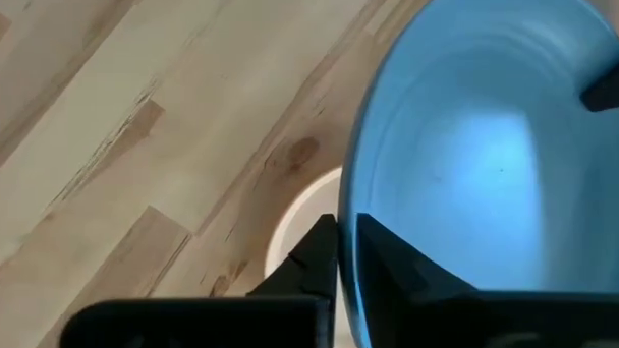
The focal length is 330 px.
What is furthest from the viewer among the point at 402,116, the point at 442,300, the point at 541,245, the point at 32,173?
the point at 32,173

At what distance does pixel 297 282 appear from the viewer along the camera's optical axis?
0.205 ft

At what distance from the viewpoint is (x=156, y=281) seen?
0.835 feet

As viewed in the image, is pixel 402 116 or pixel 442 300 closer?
pixel 442 300

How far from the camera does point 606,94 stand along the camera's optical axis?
16.0cm

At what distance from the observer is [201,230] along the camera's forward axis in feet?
0.843

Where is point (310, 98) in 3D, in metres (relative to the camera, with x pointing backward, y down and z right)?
(-0.261, -0.060, 0.001)

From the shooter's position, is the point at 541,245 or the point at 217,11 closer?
the point at 541,245

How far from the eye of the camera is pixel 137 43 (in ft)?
0.748

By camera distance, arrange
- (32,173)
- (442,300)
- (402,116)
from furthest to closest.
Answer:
(32,173), (402,116), (442,300)

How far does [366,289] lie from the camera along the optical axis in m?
0.084

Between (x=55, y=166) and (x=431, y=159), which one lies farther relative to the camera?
(x=55, y=166)

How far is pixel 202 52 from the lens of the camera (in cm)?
23.8

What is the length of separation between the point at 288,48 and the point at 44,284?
0.808ft

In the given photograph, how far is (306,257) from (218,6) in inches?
8.80

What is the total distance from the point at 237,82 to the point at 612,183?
0.242m

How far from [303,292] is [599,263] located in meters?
0.185

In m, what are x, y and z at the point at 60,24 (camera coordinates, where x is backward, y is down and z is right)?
(-0.217, -0.097, -0.163)

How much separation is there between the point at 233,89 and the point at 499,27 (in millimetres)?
178

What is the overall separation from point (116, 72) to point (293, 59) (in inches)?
4.91

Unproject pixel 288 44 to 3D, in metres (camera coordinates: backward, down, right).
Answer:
(-0.251, -0.099, -0.016)

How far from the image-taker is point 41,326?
241mm

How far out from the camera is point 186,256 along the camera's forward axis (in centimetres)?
25.7
